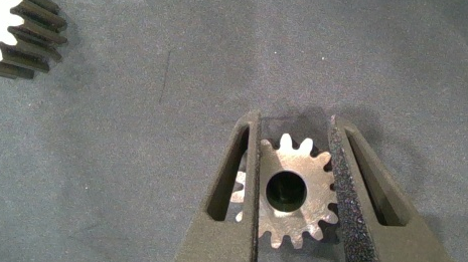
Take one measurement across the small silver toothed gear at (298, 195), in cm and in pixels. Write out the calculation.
Real size: about 3.6 cm
Endpoints: (298, 147), (298, 248)
Apparent size = 248 - 147 = 101 px
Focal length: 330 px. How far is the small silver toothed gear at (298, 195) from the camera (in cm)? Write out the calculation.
Depth = focal length * real size / apparent size = 330 * 3.6 / 101 = 11.8 cm
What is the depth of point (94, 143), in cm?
14.6
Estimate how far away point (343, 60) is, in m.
0.140
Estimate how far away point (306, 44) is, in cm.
14.0
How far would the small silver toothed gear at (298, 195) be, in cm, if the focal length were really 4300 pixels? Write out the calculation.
Depth = focal length * real size / apparent size = 4300 * 3.6 / 101 = 153.3 cm
